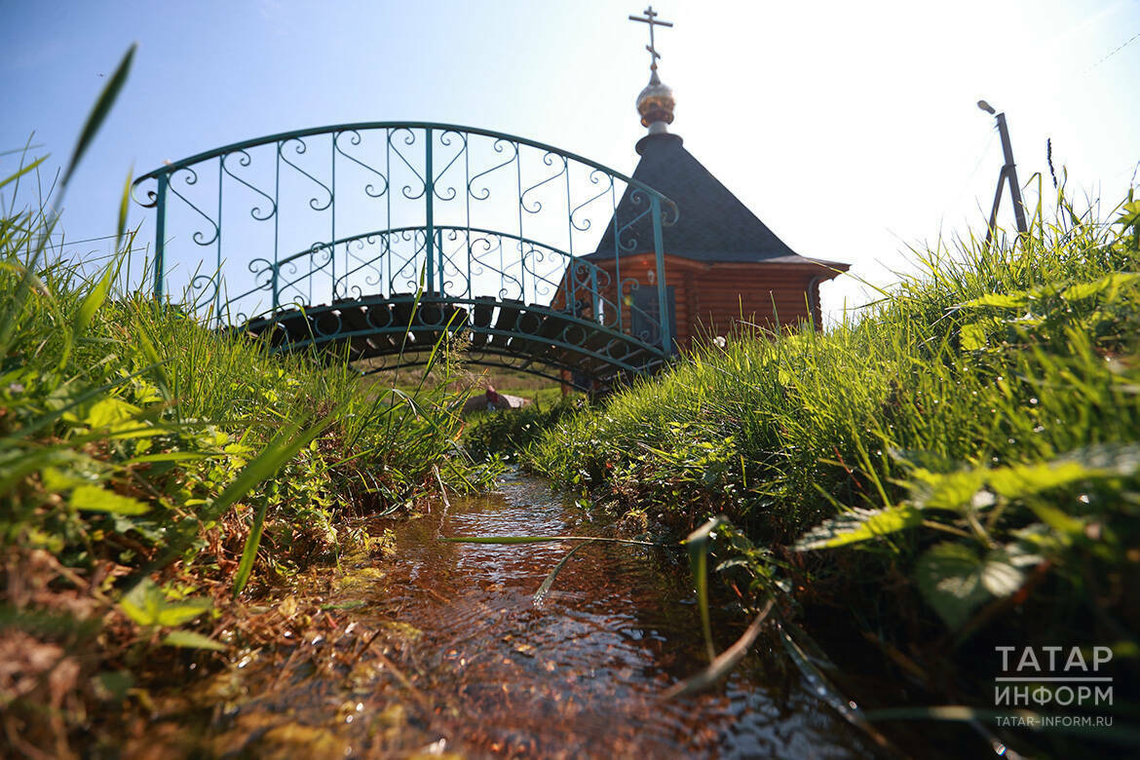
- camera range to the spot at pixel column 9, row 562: 71.2 cm
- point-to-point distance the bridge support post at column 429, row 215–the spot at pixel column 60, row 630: 338.1 cm
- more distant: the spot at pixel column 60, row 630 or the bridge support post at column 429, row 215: the bridge support post at column 429, row 215
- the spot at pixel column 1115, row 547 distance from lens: 67.5 cm
